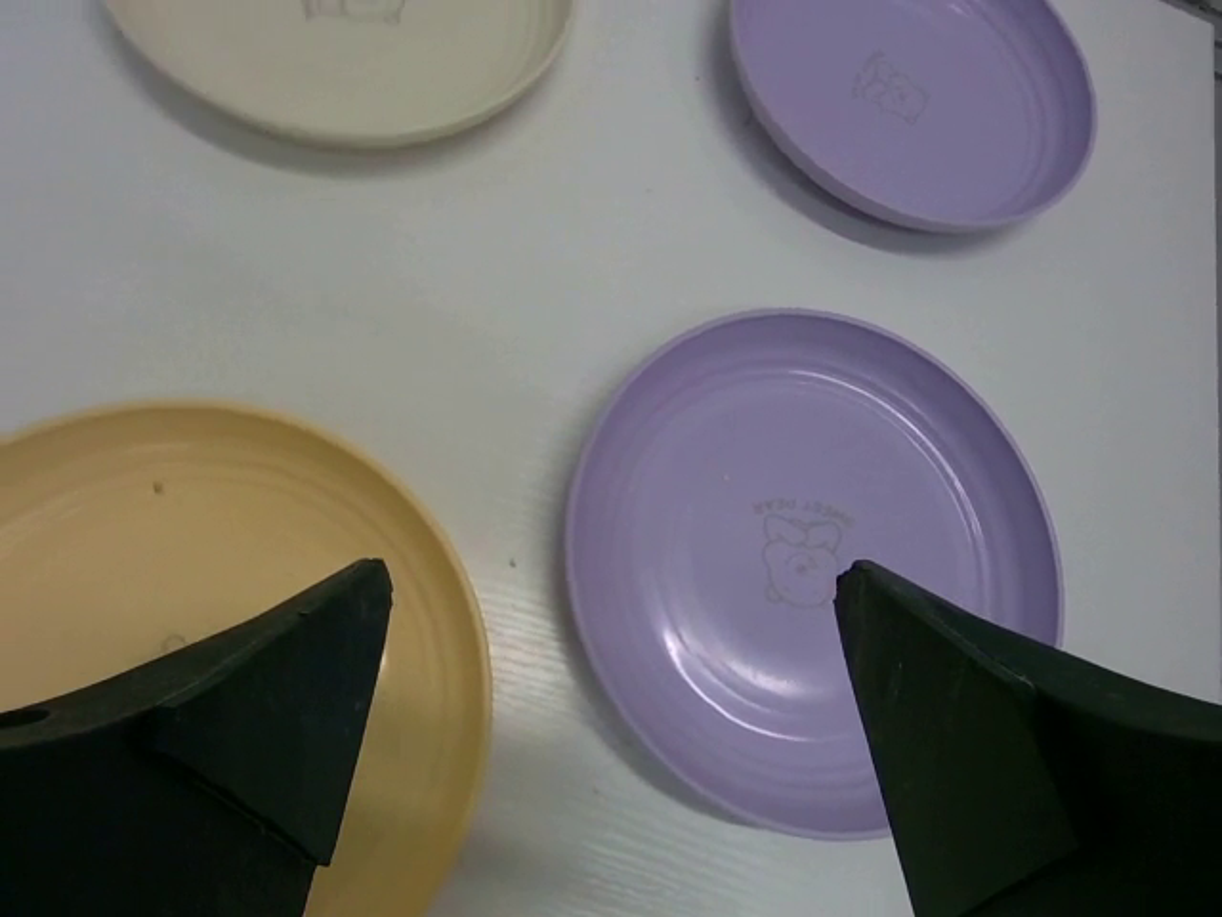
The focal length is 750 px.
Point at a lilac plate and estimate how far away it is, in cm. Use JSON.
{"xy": [783, 447], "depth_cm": 30.9}
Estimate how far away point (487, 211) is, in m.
0.32
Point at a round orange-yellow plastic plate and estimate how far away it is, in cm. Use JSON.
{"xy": [159, 524], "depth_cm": 25.1}
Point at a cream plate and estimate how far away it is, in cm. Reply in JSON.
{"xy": [319, 71], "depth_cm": 31.7}
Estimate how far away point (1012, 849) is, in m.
0.08
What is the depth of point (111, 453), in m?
0.25
